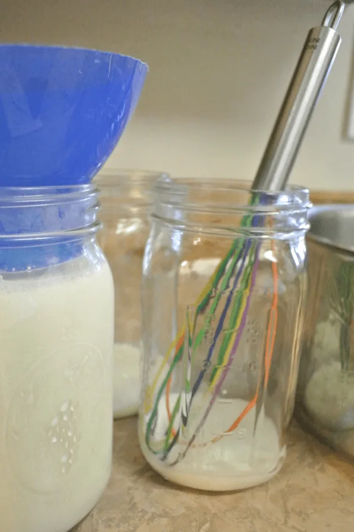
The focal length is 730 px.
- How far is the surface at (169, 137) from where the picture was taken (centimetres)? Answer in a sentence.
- In camera coordinates, the surface at (169, 137) has a depth of 51.8cm.
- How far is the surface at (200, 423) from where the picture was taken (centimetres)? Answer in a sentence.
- In camera coordinates, the surface at (200, 423) has a depth of 40.7cm.
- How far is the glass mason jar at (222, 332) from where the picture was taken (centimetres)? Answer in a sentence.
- In camera coordinates, the glass mason jar at (222, 332) has a depth of 39.8cm.
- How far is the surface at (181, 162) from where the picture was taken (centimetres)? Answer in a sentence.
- In camera coordinates, the surface at (181, 162) has a depth of 52.9cm.
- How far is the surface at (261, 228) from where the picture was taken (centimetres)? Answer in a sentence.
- In camera coordinates, the surface at (261, 228) has a depth of 38.4cm.
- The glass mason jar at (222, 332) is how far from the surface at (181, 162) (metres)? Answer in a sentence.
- The estimated distance from the glass mason jar at (222, 332) to the surface at (181, 162) is 0.173m.
